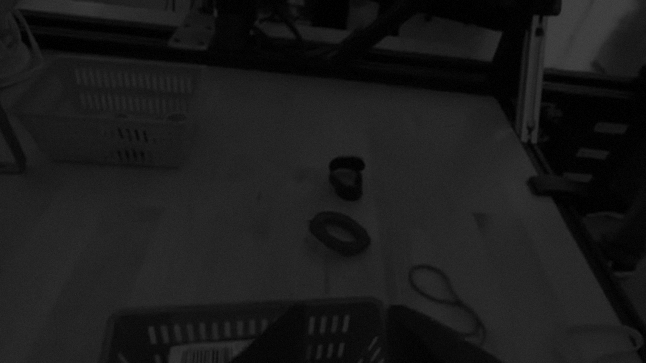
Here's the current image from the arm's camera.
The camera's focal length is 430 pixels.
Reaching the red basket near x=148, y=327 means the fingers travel 98 mm to the left, 68 mm down and 108 mm forward.
